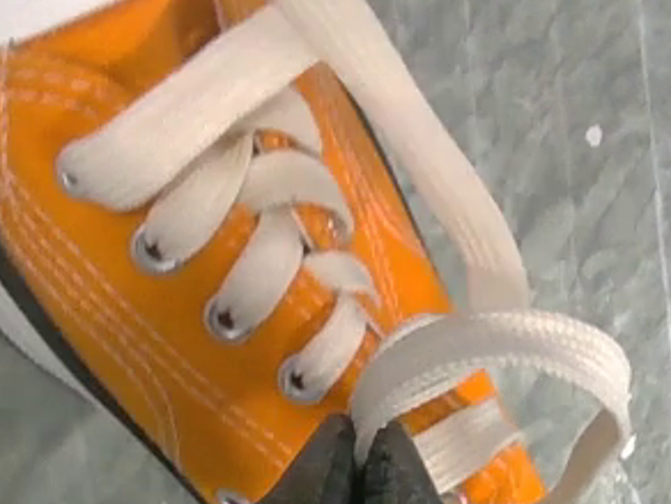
Input: Out of the surface at column 258, row 93 and the surface at column 642, row 155, which one is the farther away?
Output: The surface at column 642, row 155
Input: What's the camera's distance to the surface at column 623, row 182, in m?
Output: 0.300 meters
Input: What's the camera depth reading for the surface at column 237, row 275, in m?
Output: 0.169 meters
Input: What depth would a depth sensor at the camera report for the surface at column 159, row 19, in m?
Output: 0.169 meters
Input: Tell me how far into the scene the surface at column 35, row 438 sits, measured from the camera. [m]
Output: 0.199 meters
Input: What's the distance to the surface at column 201, row 3 from the camera position, in m?
Output: 0.175 meters
Input: What is the true 3D distance from the surface at column 258, row 93 to the surface at column 623, row 182, in m?
Output: 0.173 meters
